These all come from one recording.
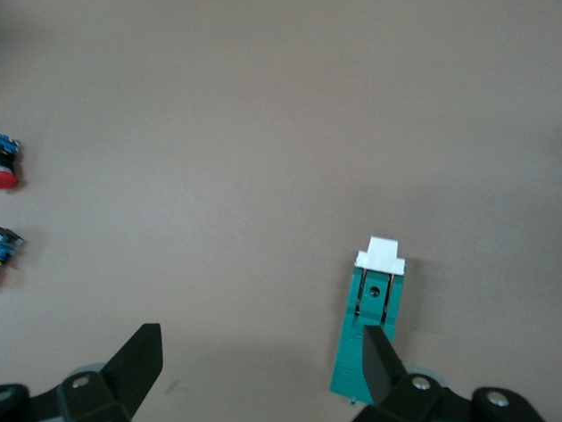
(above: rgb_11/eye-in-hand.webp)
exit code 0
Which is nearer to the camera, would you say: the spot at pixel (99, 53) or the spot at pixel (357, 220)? The spot at pixel (357, 220).
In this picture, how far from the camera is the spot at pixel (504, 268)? It's about 30 cm away.
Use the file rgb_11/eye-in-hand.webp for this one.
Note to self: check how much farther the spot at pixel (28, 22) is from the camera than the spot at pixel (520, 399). Just about 46 cm.
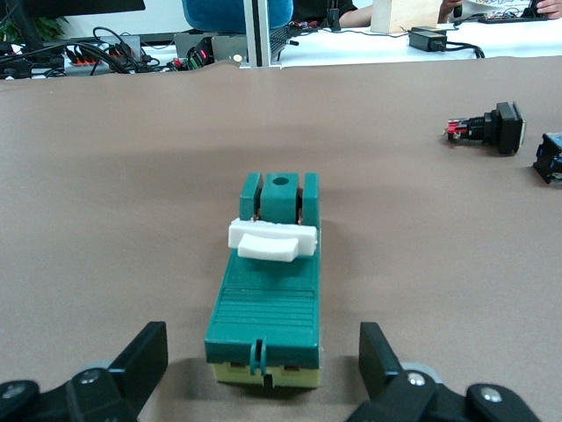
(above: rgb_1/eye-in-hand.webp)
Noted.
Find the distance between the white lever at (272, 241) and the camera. 15 cm from the camera.
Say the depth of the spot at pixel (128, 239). It's 23 cm away.
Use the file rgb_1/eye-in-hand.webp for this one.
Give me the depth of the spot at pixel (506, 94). Roughly 45 cm.
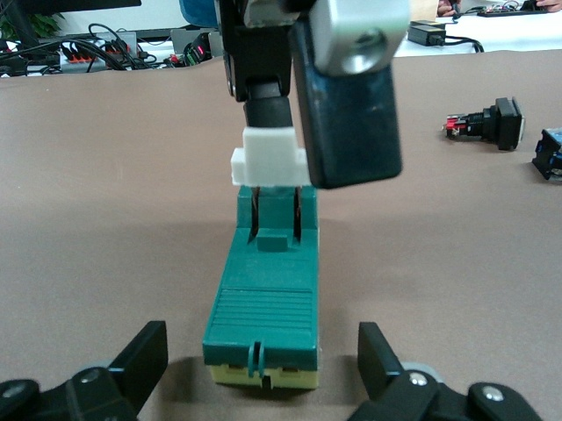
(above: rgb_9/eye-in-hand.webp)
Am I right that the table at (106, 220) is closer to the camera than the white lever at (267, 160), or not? no
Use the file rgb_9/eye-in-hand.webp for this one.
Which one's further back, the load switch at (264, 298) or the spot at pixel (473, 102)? Looks like the spot at pixel (473, 102).
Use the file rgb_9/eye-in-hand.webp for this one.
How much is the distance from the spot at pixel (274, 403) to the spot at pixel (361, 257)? Close to 10 cm.
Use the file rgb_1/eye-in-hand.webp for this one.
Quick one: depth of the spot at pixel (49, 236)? The spot at pixel (49, 236) sits about 23 cm away.
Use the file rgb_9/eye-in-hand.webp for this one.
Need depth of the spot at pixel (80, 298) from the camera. Somewhere near 19 cm.
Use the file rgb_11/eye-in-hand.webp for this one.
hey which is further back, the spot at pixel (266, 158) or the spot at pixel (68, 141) The farther one is the spot at pixel (68, 141).
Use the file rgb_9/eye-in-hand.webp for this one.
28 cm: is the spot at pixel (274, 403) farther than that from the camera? no
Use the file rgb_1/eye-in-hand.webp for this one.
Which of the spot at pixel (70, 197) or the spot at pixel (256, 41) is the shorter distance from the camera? I'd say the spot at pixel (70, 197).
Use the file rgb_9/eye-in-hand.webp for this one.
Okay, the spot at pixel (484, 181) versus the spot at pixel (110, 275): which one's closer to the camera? The spot at pixel (110, 275) is nearer.
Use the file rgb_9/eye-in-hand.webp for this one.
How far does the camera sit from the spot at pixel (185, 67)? Roughly 66 cm from the viewpoint.
